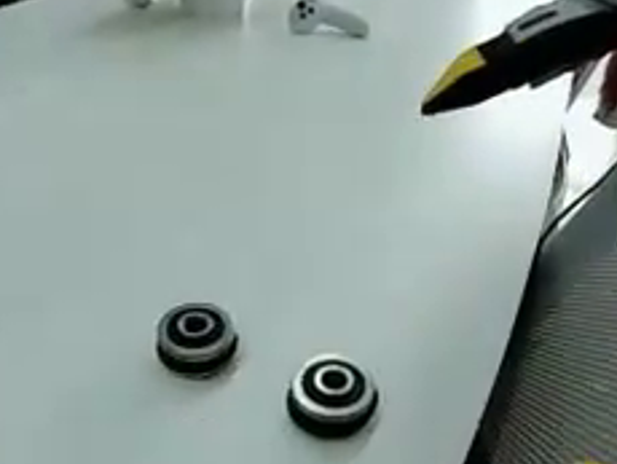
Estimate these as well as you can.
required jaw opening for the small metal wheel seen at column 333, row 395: 4cm
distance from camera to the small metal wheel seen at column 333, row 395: 26cm
